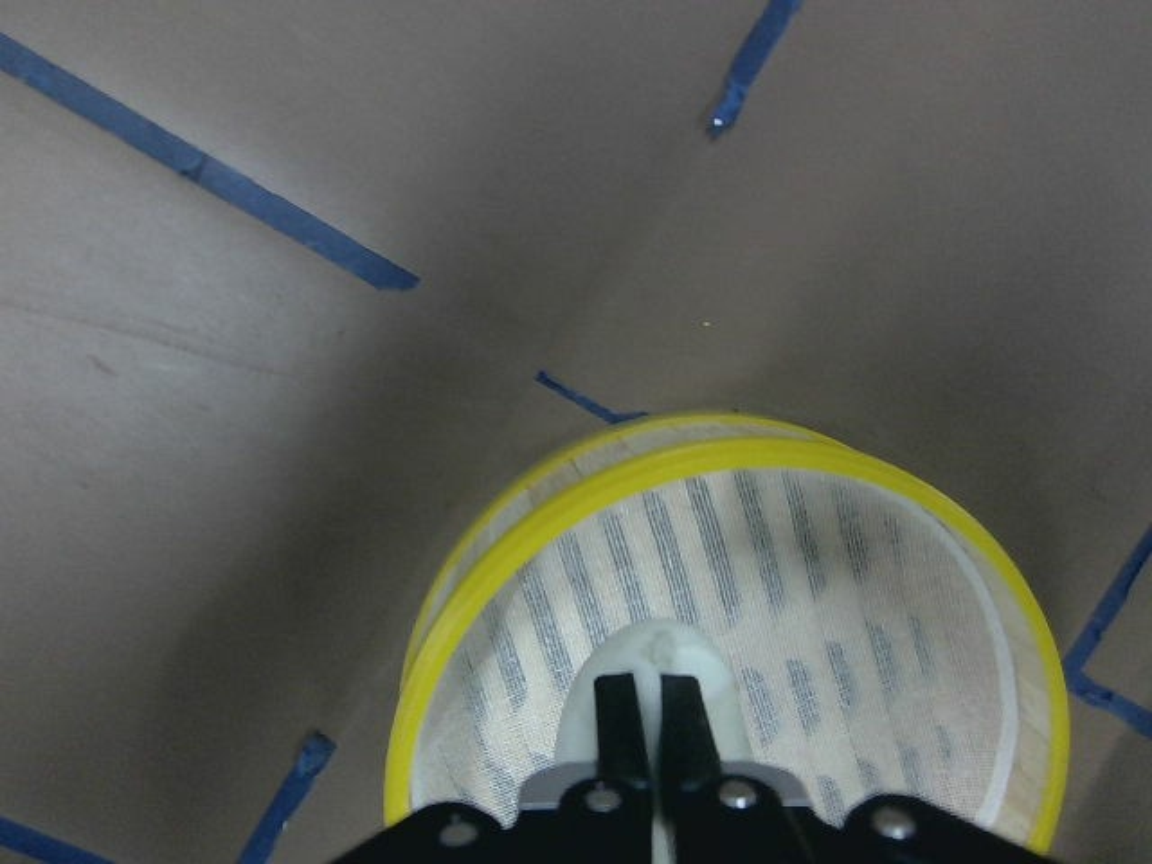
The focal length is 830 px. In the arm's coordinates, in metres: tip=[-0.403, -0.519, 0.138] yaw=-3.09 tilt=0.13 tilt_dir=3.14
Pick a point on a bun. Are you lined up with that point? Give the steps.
Bun: pixel (661, 650)
Spot straight below the gripper: (591, 606)
Error right in the image ≈ 0.006 m
Error up in the image ≈ 0.014 m, after correcting for the viewing angle (in raw pixels, the point is below the landing spot)
Image right, in the arm's axes = (cos(yaw), sin(yaw)) = (cos(-3.09), sin(-3.09)) = (-0.999, -0.052)
Image up, in the arm's axes = (-sin(yaw), cos(yaw)) = (0.052, -0.999)
Move = error right * image right + error up * image up = 0.006 * (-0.999, -0.052) + 0.014 * (0.052, -0.999) = (-0.005, -0.014) m
New position = tip + move = (-0.403, -0.519) + (-0.005, -0.014) = (-0.408, -0.533) m
Length of the move = sqrt((-0.005)^2 + (-0.014)^2) = 0.015 m
Lined up (within 0.02 m)? 0.015 < 0.02, so yes
